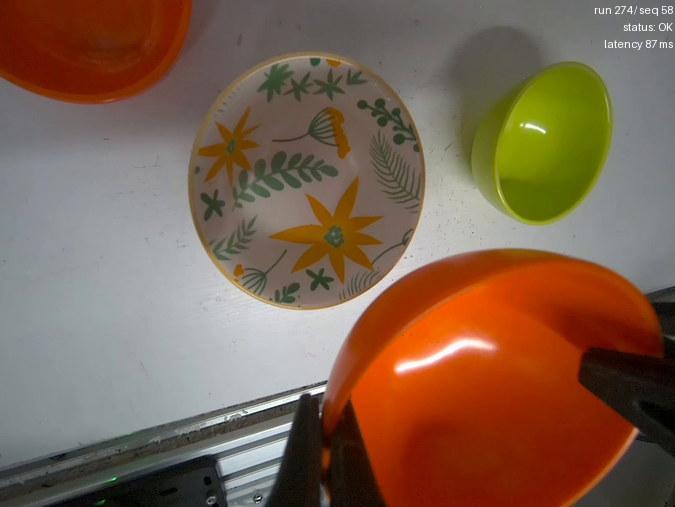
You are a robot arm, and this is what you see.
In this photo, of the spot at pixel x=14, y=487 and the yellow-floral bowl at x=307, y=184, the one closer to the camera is the yellow-floral bowl at x=307, y=184.
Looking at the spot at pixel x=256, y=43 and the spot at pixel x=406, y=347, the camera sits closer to the spot at pixel x=406, y=347.
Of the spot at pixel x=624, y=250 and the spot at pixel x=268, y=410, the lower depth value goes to the spot at pixel x=268, y=410.
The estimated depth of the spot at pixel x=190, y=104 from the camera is 19.5 centimeters.
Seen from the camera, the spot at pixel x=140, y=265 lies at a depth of 21.4 centimeters.
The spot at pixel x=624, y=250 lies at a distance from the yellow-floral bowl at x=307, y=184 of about 42.1 centimeters.
